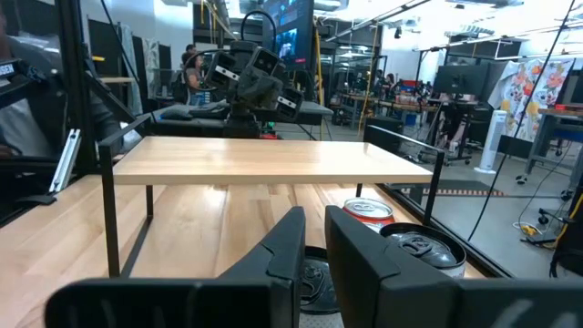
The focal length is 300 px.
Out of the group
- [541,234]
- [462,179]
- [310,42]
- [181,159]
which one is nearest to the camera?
[181,159]

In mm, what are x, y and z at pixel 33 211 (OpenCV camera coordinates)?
(-441, 80, 502)

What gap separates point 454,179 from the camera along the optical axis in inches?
138.57

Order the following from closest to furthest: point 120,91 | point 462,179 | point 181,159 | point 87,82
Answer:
point 181,159 < point 87,82 < point 120,91 < point 462,179

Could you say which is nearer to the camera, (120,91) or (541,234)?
(541,234)

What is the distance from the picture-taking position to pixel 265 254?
0.068 m

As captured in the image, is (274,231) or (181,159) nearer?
(274,231)

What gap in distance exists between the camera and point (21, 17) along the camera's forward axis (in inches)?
85.19

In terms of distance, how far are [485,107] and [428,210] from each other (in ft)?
14.555

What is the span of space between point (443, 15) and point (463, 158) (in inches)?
83.27

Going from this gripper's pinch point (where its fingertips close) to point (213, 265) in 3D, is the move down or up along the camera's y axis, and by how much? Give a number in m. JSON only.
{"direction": "down", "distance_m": 0.120}

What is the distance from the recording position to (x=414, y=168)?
1.371 ft

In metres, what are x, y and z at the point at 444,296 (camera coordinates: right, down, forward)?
(0.020, 0.017, 0.038)

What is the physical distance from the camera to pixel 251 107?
60.1 centimetres

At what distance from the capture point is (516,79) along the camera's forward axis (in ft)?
13.281

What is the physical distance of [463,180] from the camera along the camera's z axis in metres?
3.469

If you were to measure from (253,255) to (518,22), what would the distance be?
5662mm

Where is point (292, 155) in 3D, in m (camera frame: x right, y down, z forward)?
(0.005, -0.014, 0.441)

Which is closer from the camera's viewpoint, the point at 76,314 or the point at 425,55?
the point at 76,314

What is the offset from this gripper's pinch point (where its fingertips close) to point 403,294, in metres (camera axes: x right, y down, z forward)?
(0.009, 0.003, -0.060)

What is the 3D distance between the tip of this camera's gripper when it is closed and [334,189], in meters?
0.637

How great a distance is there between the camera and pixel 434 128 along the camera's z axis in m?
3.875

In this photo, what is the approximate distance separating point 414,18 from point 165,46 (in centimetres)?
363.6

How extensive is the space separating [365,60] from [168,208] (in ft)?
14.935

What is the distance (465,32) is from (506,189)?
2454 mm

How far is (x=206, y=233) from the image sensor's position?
484 millimetres

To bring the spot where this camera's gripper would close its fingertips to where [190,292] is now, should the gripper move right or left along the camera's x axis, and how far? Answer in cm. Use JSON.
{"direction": "left", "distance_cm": 2.2}
